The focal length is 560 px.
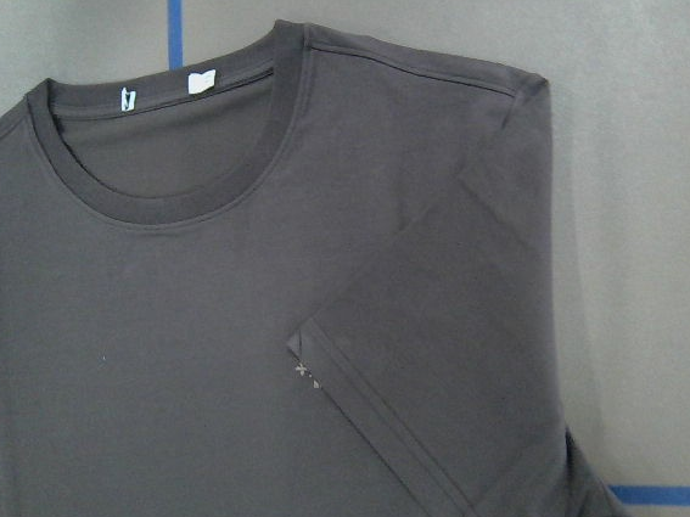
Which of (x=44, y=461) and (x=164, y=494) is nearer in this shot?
(x=164, y=494)

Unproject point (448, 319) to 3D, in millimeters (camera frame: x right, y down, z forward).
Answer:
(57, 33, 308)

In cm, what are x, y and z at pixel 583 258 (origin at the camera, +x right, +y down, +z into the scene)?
(12.6, 0.0, 29.5)

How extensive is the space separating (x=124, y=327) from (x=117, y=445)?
0.075 meters

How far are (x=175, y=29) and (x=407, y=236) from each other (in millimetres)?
203

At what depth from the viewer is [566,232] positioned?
0.298 m

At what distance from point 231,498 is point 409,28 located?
296 millimetres

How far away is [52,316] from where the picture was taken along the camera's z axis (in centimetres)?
37.7

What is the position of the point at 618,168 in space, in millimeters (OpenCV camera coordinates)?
(143, -47, 294)

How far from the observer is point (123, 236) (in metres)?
0.367

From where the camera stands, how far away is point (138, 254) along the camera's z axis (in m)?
0.363

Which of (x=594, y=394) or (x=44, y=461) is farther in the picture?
(x=44, y=461)

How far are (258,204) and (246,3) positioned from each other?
12.7 centimetres

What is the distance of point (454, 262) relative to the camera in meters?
0.310

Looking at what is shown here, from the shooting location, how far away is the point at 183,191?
1.178 ft

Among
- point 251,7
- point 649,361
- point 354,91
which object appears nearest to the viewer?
point 649,361

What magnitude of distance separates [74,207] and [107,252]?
0.132 ft

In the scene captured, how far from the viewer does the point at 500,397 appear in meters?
0.295

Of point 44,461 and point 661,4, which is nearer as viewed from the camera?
point 661,4

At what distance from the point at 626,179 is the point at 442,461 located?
0.178 metres

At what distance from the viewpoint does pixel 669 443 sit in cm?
27.9

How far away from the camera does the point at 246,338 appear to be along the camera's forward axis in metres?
0.340

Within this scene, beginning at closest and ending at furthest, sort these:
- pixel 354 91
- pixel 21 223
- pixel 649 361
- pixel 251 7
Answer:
1. pixel 649 361
2. pixel 354 91
3. pixel 251 7
4. pixel 21 223
